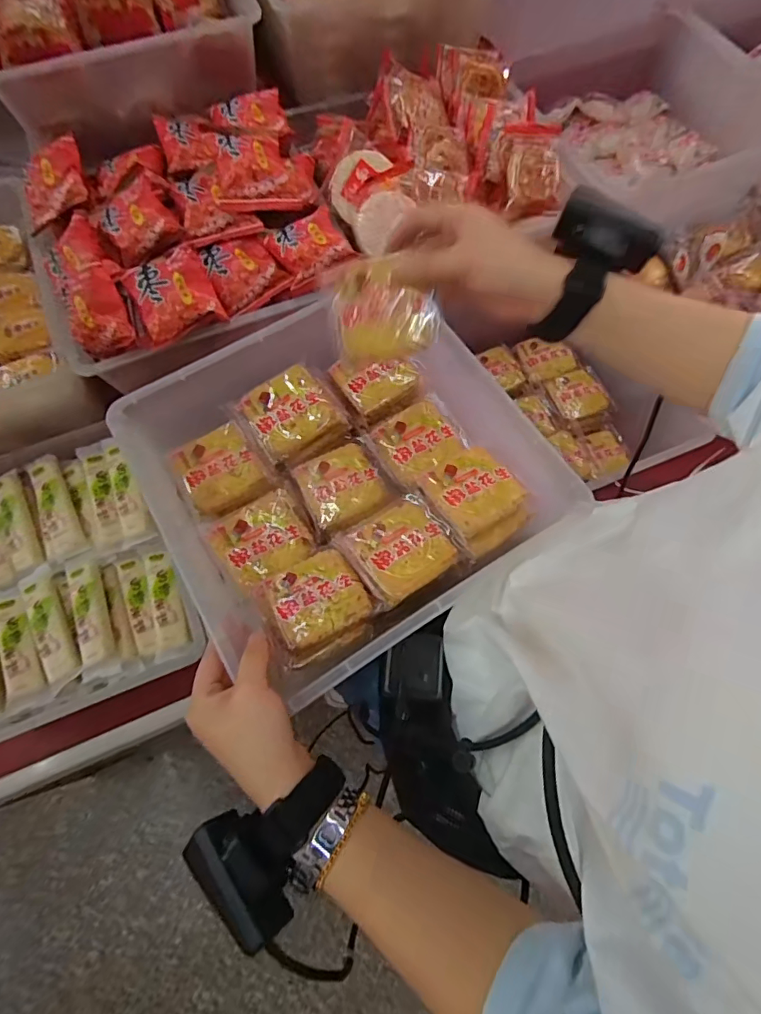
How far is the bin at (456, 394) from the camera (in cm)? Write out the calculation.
Endpoints: (191, 601), (503, 387)
Actual size ~ 33.1 cm
Apparent size = sqrt((503 - 191)**2 + (601 - 387)**2) = 378 px
Focal length ~ 490 px
Depth = focal length * actual size / apparent size = 490 * 33.1 / 378 = 42.9 cm
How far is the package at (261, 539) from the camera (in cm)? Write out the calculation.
Endpoints: (217, 558), (301, 510)
Actual size ~ 8.6 cm
Apparent size = sqrt((301 - 217)**2 + (558 - 510)**2) = 97 px
Depth = focal length * actual size / apparent size = 490 * 8.6 / 97 = 43.4 cm
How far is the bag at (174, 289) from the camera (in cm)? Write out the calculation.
Endpoints: (153, 259), (188, 334)
Actual size ~ 8.0 cm
Apparent size = sqrt((188 - 153)**2 + (334 - 259)**2) = 83 px
Depth = focal length * actual size / apparent size = 490 * 8.0 / 83 = 47.2 cm
